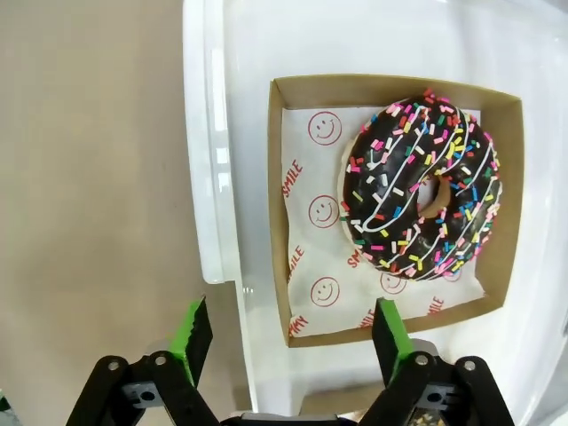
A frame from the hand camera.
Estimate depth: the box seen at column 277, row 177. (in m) about 0.156m
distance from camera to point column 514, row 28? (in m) about 0.156m
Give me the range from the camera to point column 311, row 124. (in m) about 0.161m
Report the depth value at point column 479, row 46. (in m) about 0.158m
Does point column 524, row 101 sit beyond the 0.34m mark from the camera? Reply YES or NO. NO
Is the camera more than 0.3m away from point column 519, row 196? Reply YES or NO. NO
